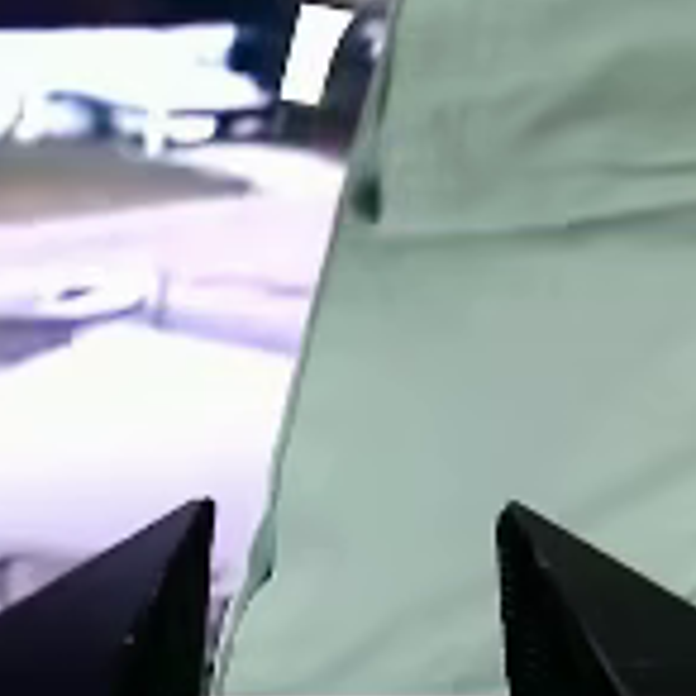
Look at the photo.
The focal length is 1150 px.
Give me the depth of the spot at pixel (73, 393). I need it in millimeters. 288 mm
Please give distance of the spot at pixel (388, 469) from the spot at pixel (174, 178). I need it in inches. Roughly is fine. 5 in
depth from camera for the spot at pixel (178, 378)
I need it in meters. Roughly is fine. 0.30 m
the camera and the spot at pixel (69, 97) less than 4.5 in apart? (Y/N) N
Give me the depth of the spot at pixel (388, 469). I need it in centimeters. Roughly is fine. 35 cm
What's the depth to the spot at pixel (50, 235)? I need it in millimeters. 263 mm
